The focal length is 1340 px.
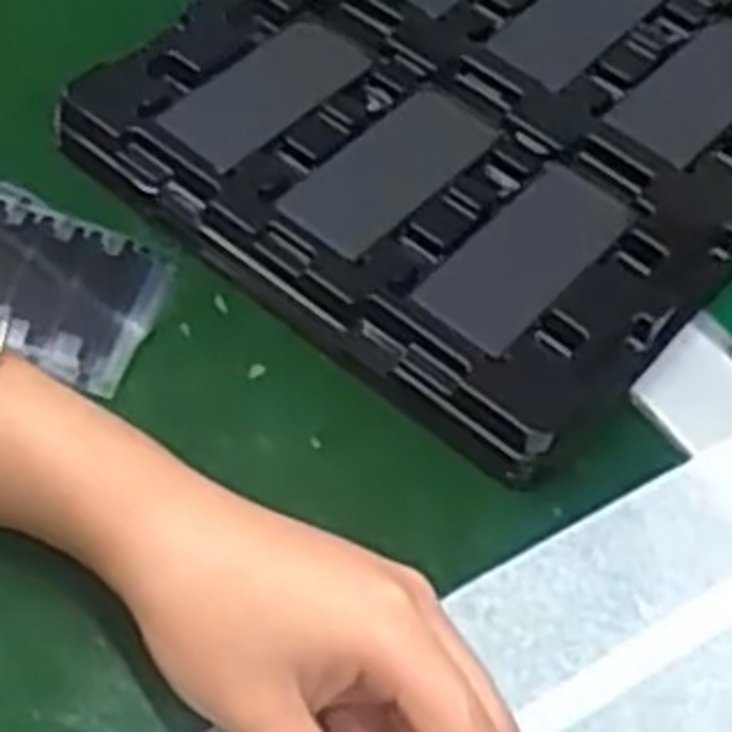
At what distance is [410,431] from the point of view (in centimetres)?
44.6

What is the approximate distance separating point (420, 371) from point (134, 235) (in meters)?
0.12

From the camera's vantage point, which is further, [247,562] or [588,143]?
[588,143]

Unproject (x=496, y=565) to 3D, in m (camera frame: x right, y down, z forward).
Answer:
(0.040, 0.062, 0.427)

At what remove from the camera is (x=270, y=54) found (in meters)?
0.52

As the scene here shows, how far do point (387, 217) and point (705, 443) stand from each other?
0.432ft

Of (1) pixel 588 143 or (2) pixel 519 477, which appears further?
(1) pixel 588 143

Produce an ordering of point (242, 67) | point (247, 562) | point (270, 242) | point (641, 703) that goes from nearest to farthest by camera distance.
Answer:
point (247, 562), point (641, 703), point (270, 242), point (242, 67)

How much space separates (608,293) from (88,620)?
0.21 meters

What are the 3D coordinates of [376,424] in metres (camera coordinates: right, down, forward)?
(0.003, 0.019, 0.446)

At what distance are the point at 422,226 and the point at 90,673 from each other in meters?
0.20

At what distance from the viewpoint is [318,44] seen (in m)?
0.53

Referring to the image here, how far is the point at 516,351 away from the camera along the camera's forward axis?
1.478 ft

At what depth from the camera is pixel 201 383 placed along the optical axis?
1.463ft

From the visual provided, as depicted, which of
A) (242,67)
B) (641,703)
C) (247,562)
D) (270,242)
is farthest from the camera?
(242,67)

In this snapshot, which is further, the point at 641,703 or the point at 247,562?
the point at 641,703

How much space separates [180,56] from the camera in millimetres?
510

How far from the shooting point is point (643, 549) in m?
0.44

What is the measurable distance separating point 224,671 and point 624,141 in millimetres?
277

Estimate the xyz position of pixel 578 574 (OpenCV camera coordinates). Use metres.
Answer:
(0.066, 0.065, 0.432)

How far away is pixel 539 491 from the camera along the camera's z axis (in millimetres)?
441

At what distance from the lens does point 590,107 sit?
0.53 metres

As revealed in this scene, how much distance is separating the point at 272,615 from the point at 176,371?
0.13m
